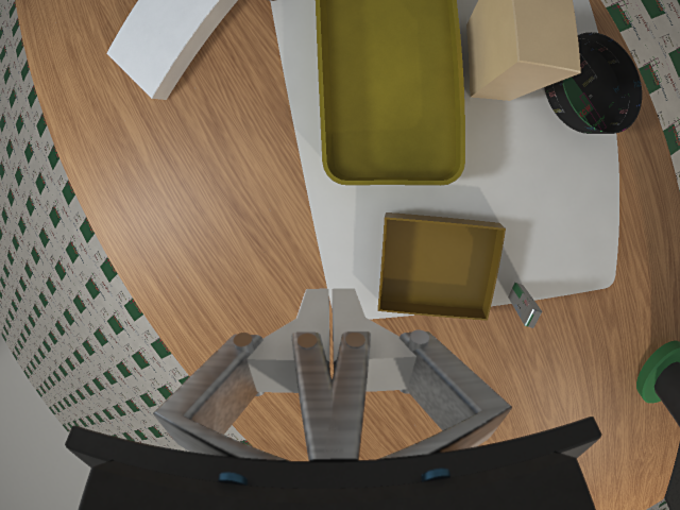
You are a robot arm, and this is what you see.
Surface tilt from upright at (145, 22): 90°
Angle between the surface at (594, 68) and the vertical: 90°
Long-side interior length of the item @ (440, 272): 10.0 cm
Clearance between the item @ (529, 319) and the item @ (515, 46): 16.5 cm
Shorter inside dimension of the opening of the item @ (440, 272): 8.3 cm
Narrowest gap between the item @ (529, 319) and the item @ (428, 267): 2.2 cm
